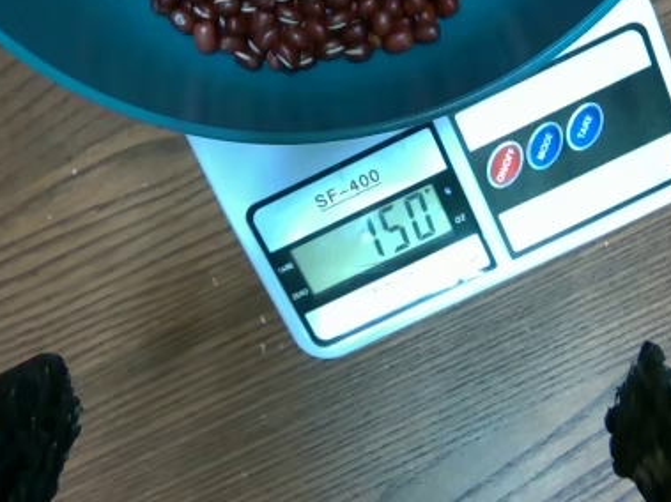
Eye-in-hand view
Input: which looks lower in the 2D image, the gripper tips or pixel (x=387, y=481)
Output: In the 2D image, pixel (x=387, y=481) appears lower than the gripper tips.
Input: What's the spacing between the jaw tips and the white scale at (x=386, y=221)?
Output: It's 10.2 cm.
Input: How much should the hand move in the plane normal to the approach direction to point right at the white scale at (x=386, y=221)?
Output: Shift 1.1 cm to the right and 2.4 cm down.
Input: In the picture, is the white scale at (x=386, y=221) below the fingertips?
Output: No.
